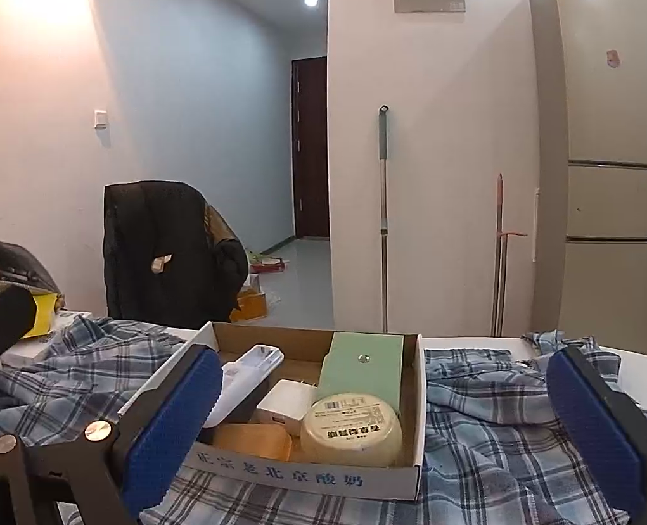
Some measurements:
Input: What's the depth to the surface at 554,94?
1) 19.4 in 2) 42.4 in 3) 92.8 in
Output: 2)
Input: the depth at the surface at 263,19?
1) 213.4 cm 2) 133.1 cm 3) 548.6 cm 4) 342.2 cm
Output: 4)
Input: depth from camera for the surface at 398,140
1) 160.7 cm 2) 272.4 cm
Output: 1)
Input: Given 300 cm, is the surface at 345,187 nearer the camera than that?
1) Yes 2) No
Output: 1)
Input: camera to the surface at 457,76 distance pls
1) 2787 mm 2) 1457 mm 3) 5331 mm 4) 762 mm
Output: 2)
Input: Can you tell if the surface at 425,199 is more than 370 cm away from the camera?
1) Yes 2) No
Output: 2)
